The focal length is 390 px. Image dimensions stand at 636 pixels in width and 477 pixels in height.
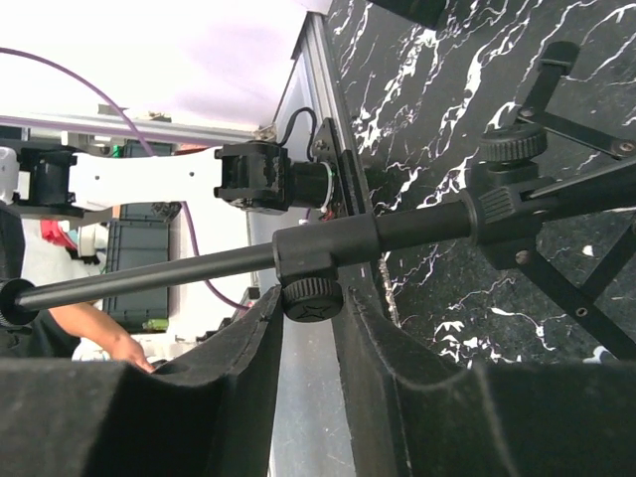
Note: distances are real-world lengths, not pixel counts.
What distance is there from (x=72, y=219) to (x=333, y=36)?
0.43 metres

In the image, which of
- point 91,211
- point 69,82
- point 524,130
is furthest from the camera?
point 69,82

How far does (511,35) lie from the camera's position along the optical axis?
26.5cm

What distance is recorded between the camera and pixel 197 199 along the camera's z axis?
1.519 ft

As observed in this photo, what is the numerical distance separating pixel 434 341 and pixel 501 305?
0.08 metres

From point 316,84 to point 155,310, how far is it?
189.4 centimetres

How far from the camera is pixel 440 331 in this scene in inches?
12.81

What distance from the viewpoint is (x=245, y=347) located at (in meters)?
0.09

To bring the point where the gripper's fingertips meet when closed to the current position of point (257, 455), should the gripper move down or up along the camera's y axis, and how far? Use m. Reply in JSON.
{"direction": "down", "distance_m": 0.022}

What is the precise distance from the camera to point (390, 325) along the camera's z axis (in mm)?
103

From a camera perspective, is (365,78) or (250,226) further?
(250,226)

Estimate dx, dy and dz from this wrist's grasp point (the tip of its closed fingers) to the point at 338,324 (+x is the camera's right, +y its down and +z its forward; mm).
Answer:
(27, 86, 357)

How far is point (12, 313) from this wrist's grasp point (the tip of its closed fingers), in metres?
0.14

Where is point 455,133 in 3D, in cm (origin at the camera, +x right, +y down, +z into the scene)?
(11.1, -8.8, 31.4)

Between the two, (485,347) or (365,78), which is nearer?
(485,347)

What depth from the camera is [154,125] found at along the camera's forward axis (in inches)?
29.98

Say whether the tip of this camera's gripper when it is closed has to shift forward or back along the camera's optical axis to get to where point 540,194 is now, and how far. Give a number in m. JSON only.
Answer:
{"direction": "back", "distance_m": 0.027}

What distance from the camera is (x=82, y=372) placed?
33 millimetres

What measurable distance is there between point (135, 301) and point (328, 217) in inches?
75.93

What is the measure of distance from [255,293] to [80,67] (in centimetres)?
55.6

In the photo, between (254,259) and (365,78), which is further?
(365,78)

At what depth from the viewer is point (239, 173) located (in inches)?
18.14

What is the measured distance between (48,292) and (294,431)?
57.9cm

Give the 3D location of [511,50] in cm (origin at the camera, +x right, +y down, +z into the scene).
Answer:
(13.2, -13.2, 26.4)

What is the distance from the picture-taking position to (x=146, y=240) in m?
2.19

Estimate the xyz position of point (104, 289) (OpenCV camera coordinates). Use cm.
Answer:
(-8.8, 1.9, 16.0)

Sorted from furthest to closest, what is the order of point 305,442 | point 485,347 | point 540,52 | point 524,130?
point 305,442
point 485,347
point 540,52
point 524,130
